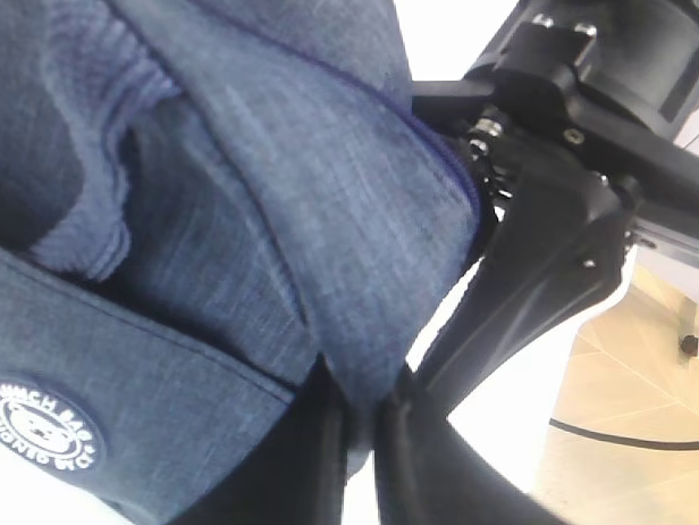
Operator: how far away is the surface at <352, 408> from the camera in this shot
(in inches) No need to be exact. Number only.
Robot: 4
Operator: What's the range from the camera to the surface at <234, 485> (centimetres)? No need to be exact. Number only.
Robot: 7
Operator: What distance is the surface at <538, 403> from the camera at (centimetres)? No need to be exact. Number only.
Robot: 32
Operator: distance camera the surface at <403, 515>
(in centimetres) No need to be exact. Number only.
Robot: 7
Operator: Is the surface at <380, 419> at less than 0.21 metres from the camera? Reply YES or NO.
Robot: YES
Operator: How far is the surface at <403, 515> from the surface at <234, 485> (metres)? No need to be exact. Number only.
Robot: 0.02
